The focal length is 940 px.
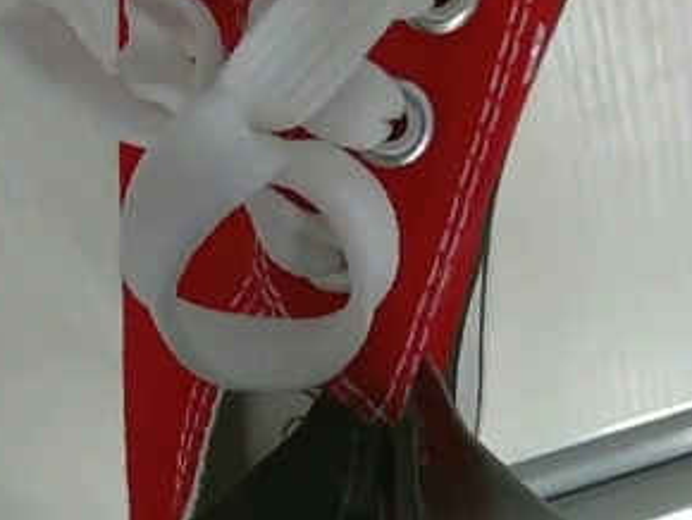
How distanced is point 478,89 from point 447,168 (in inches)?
0.40

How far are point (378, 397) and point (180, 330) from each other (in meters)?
0.026

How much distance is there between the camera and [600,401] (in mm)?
277

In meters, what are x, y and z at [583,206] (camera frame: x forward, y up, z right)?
(0.248, 0.014, 0.064)

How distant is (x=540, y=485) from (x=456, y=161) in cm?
19.8

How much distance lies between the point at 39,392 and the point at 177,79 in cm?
14.1

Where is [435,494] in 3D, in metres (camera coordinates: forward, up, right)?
(0.087, -0.022, 0.008)

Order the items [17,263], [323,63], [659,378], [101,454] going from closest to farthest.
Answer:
[323,63], [17,263], [101,454], [659,378]

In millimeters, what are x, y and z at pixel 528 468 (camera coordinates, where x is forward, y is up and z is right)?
(284, -64, 56)

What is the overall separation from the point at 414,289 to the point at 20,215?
13.8 cm

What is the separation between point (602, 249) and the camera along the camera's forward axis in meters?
0.255

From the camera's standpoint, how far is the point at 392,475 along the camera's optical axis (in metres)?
0.098

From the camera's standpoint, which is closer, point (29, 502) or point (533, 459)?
point (29, 502)

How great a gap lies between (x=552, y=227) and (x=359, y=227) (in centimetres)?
14.7

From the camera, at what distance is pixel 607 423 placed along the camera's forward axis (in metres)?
0.282

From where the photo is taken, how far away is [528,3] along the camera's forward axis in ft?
0.359

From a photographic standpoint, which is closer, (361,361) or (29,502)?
(361,361)

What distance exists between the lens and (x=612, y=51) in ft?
0.756

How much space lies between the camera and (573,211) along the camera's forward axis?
248mm

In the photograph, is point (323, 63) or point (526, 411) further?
point (526, 411)

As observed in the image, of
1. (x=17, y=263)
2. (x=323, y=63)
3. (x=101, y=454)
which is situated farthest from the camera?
(x=101, y=454)

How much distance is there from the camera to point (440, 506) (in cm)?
8.4

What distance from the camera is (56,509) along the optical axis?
0.860 ft
